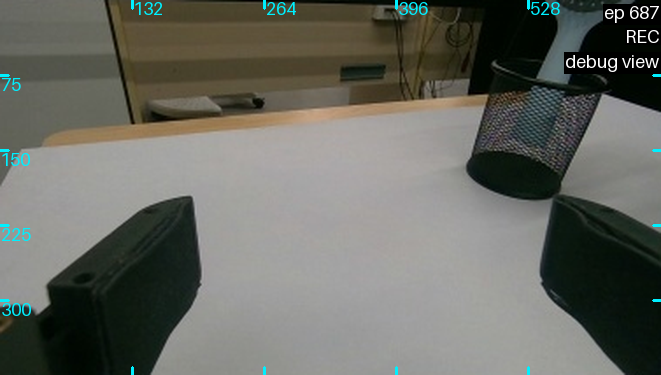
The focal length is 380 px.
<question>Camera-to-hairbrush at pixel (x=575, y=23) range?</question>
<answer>about 30.7 cm</answer>
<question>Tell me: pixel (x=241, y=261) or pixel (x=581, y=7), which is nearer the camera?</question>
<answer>pixel (x=241, y=261)</answer>
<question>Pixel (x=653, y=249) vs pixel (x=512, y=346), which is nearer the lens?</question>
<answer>pixel (x=653, y=249)</answer>
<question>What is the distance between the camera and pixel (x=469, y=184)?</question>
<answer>about 33.8 cm</answer>
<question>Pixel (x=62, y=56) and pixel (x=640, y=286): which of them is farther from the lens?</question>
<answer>pixel (x=62, y=56)</answer>
